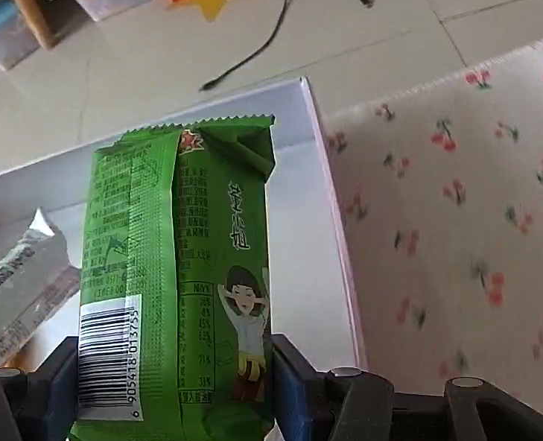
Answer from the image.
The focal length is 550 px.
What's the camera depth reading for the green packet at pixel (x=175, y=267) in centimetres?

around 11.5cm

